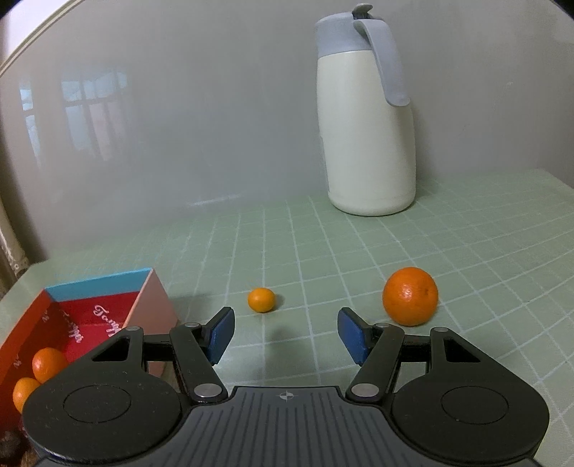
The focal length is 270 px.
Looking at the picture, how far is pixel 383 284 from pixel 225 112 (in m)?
0.345

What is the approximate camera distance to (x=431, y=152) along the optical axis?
414 millimetres

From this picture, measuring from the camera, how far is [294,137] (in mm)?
404

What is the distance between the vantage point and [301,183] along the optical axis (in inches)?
17.38

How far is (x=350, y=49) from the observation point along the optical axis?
0.776 ft

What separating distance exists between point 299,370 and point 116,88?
50.7 centimetres

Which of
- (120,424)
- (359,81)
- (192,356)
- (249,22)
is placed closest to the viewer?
(120,424)

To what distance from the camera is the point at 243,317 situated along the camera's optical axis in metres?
0.224

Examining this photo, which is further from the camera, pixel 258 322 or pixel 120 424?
pixel 258 322

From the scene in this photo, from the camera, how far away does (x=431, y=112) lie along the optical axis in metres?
0.379

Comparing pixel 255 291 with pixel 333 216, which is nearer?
pixel 255 291

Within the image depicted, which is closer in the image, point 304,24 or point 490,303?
point 490,303

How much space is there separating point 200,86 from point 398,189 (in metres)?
0.337

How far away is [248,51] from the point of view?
331 mm

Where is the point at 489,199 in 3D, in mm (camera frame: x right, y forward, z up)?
(312, 323, 77)

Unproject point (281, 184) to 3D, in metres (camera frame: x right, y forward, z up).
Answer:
(-0.011, 0.442, 0.109)

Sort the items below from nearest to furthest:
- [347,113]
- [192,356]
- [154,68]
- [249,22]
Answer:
[192,356] < [347,113] < [249,22] < [154,68]

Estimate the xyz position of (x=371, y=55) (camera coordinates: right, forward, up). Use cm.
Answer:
(9.3, 23.0, 21.5)

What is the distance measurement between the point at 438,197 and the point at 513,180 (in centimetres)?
21.3

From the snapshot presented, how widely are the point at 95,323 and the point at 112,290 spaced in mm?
65

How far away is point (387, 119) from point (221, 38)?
11.35 inches

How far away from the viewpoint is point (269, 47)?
0.329m

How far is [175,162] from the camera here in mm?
415
